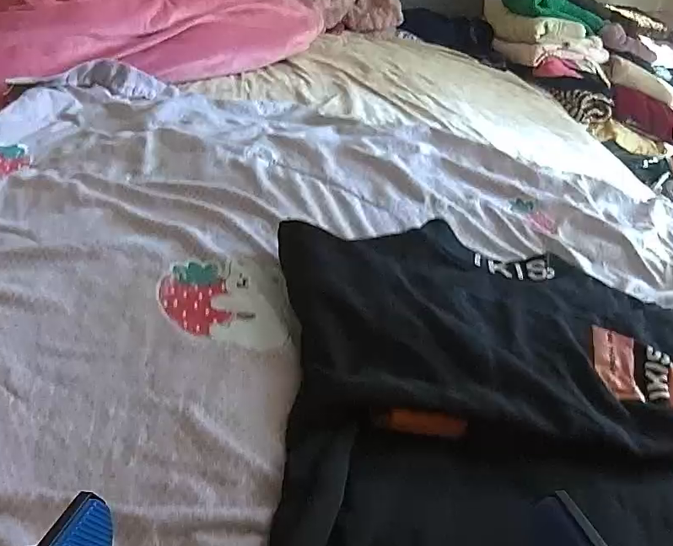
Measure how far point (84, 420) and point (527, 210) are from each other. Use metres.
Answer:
0.520 m
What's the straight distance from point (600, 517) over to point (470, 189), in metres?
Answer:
0.408 m
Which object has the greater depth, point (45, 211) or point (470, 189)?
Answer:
point (470, 189)
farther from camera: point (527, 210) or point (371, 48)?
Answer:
point (371, 48)
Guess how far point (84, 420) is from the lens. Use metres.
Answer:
0.240 m
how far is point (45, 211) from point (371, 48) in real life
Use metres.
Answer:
1.220 m
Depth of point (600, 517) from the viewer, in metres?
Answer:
0.238 m
